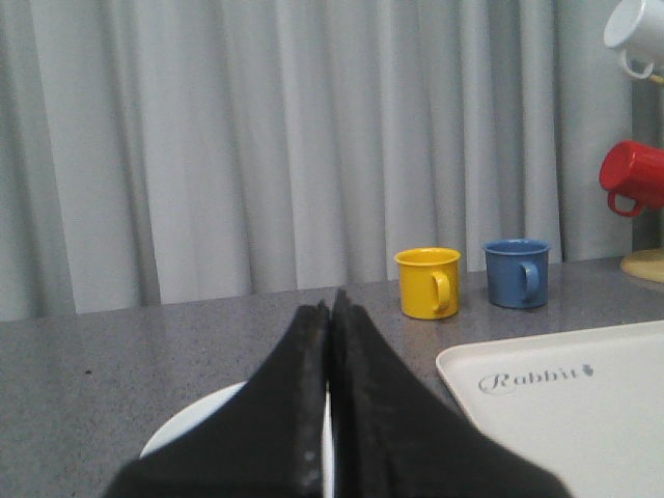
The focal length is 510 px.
- What's the z-distance of the spot at pixel 392,427 from the camera? Give it in centimeters.
- Roughly 7.0 cm.
- What's the z-distance of the spot at pixel 449,377 from the camera? Give it in centimeters.
- Roughly 44.3 cm.
- What's the z-distance of the spot at pixel 60,168 from the camera? Give it in centimeters.
- Roughly 70.4 cm.
- What's the z-distance of the spot at pixel 224,131 from the camera? Give it in centimeters.
- Roughly 72.4 cm.
- What's the z-distance of the spot at pixel 336,353 from the camera? Give it in centimeters.
- Roughly 10.9 cm.
- What's the z-distance of the spot at pixel 454,185 from the camera? Give it in centimeters.
- Roughly 77.9 cm.
